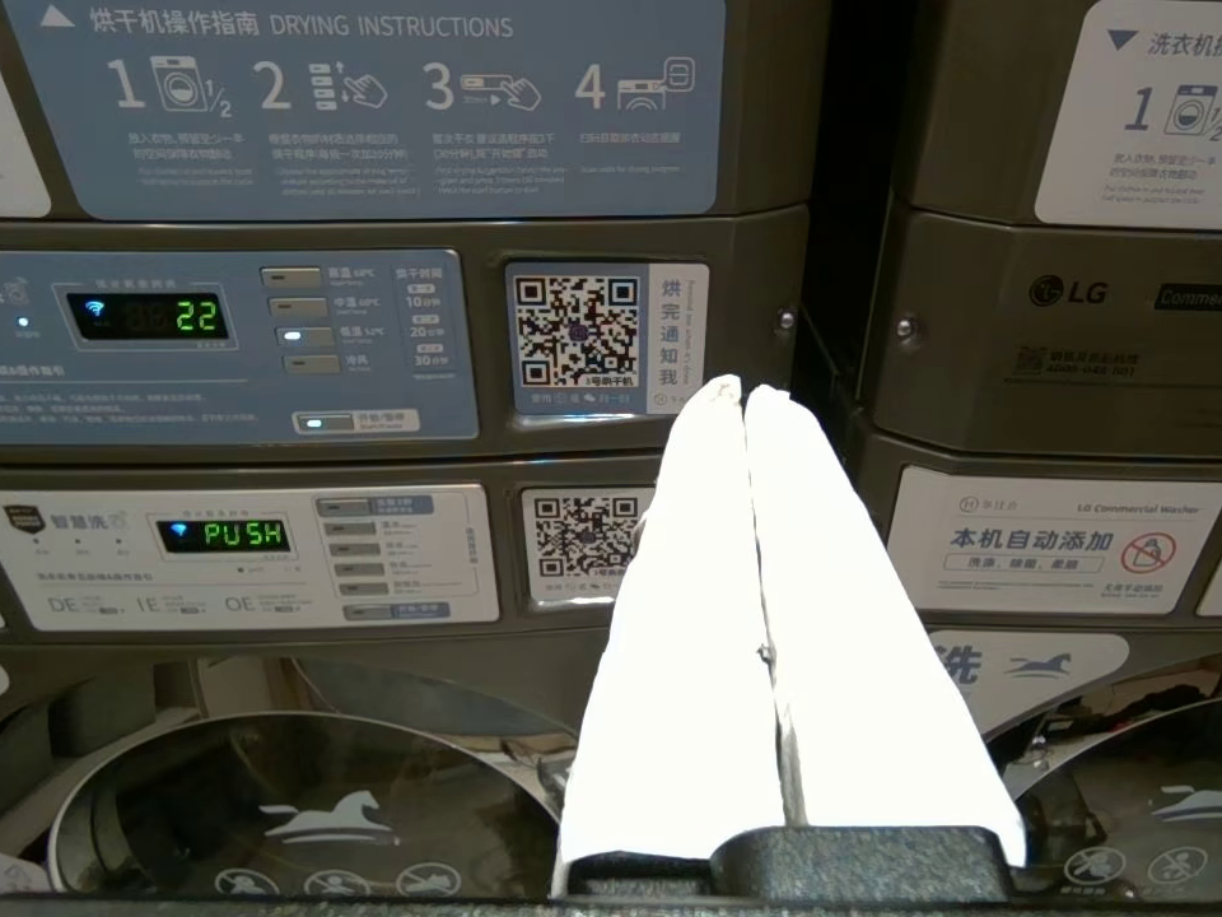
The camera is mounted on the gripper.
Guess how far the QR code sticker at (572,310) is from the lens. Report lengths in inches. 16.6 in.
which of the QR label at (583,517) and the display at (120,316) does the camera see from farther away The QR label.
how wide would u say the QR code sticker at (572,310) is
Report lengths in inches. 2.4 in.
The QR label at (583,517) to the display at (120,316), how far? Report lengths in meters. 0.254 m.
